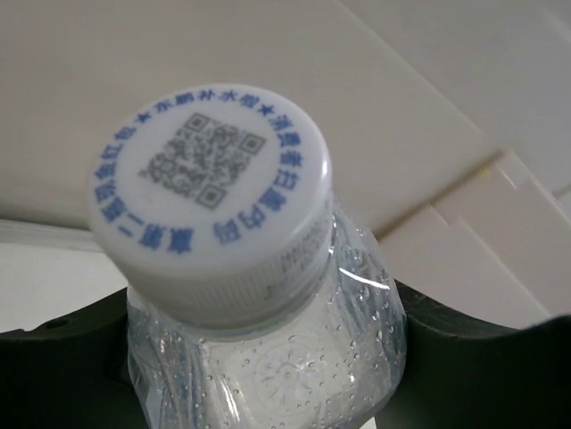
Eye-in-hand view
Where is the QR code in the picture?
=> The QR code is on top of the white cap.
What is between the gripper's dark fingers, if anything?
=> A clear plastic bottle
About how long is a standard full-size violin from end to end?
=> A full-size violin is about 60 centimetres long.
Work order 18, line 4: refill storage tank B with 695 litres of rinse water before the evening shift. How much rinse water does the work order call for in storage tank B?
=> The work order calls for 695 litres of rinse water.
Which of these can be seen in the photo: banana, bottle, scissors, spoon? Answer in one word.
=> Bottle
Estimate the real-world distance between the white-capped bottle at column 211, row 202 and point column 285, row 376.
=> around 5.0 centimetres
